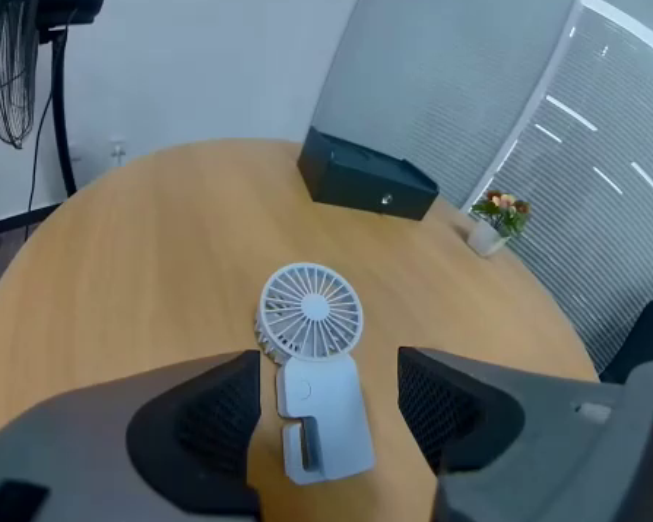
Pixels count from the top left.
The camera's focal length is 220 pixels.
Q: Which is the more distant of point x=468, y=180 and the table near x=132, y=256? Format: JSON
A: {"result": "point x=468, y=180"}
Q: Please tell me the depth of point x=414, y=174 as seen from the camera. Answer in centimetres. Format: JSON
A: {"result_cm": 43.5}
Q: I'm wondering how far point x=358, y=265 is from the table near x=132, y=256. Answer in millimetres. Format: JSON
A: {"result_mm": 226}
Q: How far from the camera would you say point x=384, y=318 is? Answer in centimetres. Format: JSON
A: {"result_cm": 21.0}
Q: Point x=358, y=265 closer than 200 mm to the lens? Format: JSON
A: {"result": false}
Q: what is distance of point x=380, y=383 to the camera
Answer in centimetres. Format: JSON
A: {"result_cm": 16.0}
